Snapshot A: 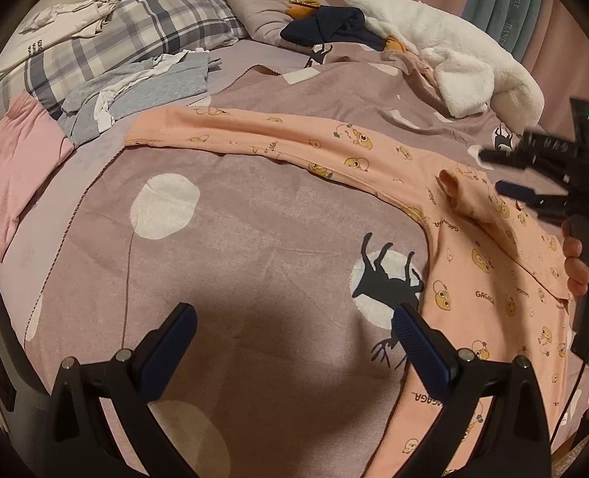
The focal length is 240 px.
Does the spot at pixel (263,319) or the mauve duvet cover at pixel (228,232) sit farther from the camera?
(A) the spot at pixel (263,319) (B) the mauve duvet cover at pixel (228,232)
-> B
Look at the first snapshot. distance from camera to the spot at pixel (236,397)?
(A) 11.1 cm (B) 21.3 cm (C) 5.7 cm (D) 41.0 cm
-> A
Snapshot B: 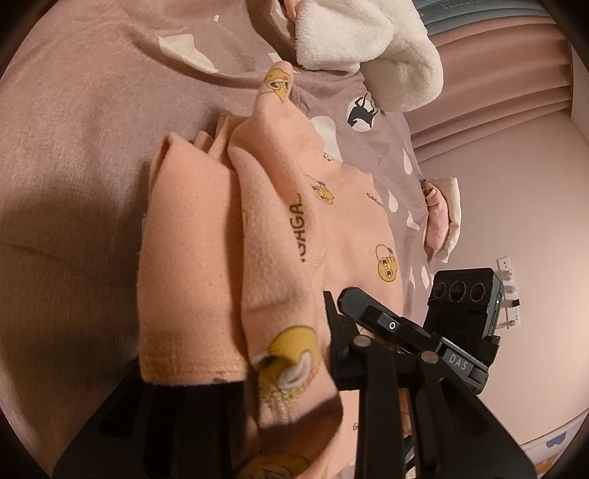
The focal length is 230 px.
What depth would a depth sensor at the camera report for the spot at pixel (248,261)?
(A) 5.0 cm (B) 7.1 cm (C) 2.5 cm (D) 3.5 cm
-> B
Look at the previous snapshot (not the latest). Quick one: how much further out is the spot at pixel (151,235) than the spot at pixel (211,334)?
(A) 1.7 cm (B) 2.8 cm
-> B
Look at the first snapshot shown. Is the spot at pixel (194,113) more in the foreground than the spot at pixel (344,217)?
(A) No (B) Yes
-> A
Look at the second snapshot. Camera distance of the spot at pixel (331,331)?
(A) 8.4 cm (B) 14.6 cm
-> A
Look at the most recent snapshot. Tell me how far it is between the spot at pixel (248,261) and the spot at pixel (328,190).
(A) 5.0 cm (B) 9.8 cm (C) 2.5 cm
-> B
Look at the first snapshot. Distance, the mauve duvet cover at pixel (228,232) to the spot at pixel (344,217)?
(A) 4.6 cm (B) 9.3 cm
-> B
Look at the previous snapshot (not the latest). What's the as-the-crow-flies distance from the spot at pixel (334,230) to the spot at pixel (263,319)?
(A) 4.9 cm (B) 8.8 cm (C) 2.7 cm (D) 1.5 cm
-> B
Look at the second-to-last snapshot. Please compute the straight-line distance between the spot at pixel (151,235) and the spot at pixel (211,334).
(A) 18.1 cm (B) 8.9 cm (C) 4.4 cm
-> B
